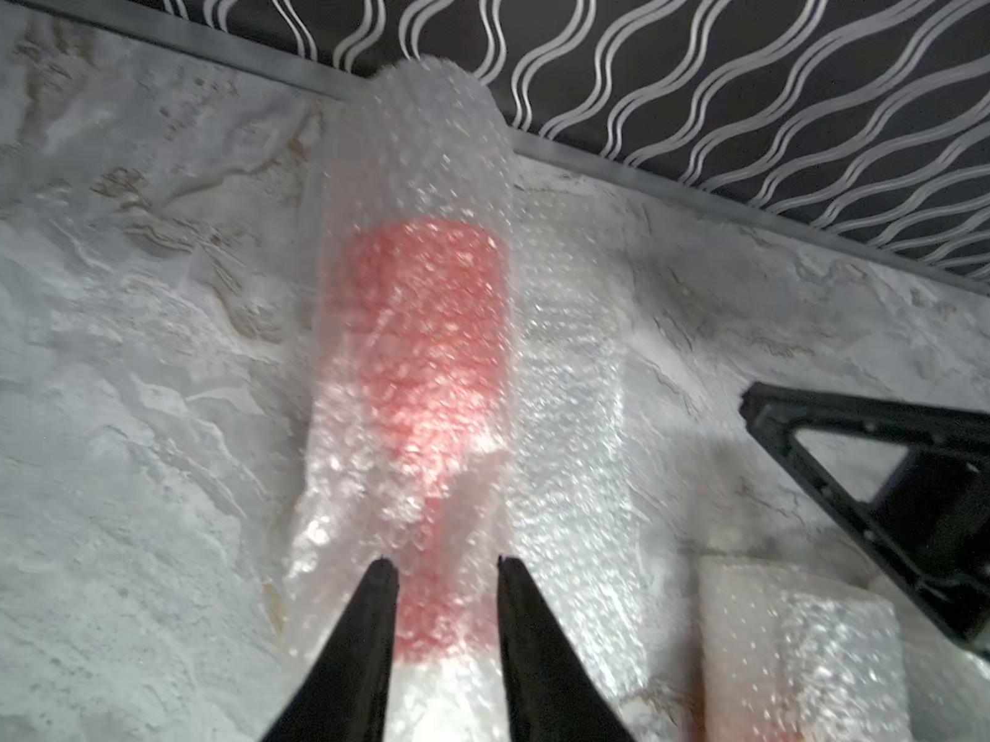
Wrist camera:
Which side of the fingers is the bubble wrap @ (804, 666) on, and how far over?
[a] left: 181 millimeters
[b] right: 181 millimeters
[b]
My hand camera: how far up or down to the bubble wrap @ (804, 666) from my aim?
[a] up: 144 millimeters
[b] down: 144 millimeters
[b]
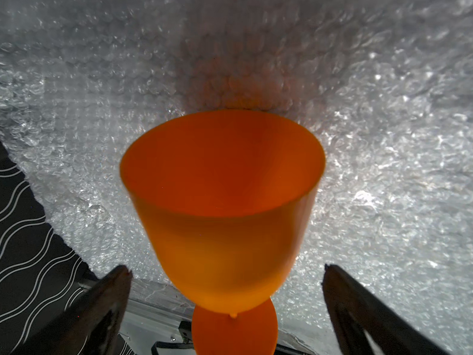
Which side of the fingers is the bubble wrap sheet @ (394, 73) on, and how far over?
[a] left: 76 millimeters
[b] right: 76 millimeters
[b]
My hand camera: how far up or down to the bubble wrap sheet from my aim?
[a] up: 81 millimeters
[b] down: 81 millimeters
[a]
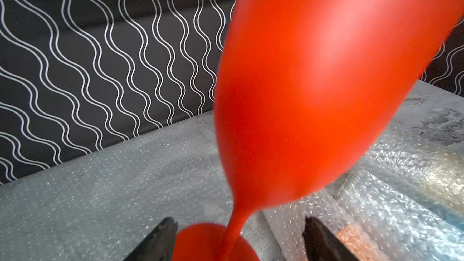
Which side of the fingers is the bubble wrap sheet @ (415, 165) on, and how far over?
[a] right: 224 millimeters
[b] left: 224 millimeters
[a]
My hand camera: how far up or down to the bubble wrap roll @ (443, 259) from my aim?
[a] down: 85 millimeters
[b] up: 85 millimeters
[a]
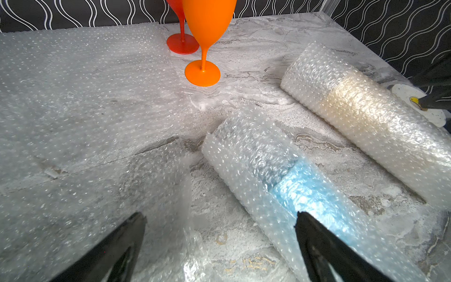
Which side of the fingers is the bubble wrap sheet @ (387, 129) on, and how far over?
[a] right: 265 millimeters
[b] left: 265 millimeters
[a]
My hand camera: how far up or down to the orange goblet @ (209, 15) from my aim?
[a] down: 127 millimeters
[b] up: 127 millimeters
[b]
